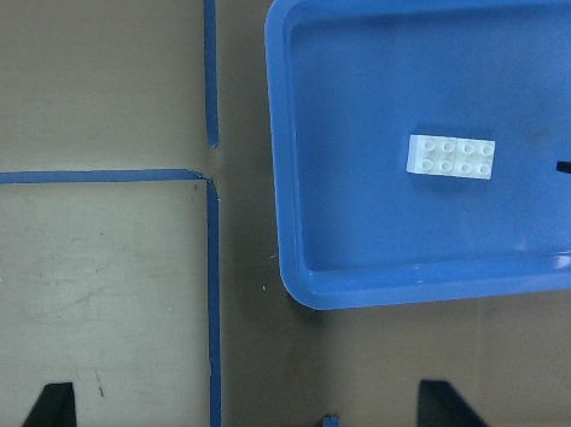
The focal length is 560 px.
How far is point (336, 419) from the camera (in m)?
0.51
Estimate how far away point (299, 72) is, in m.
0.47
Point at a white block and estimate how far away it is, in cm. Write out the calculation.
Location: (435, 154)
Opposite edges: (409, 153), (492, 160)
Size in the image = sqrt((492 - 409)**2 + (160 - 153)**2) = 83 px
Real size ~ 6.8 cm
Depth = focal length * real size / size in the image = 560 * 6.8 / 83 = 45.9 cm
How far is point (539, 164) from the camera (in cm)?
48.7
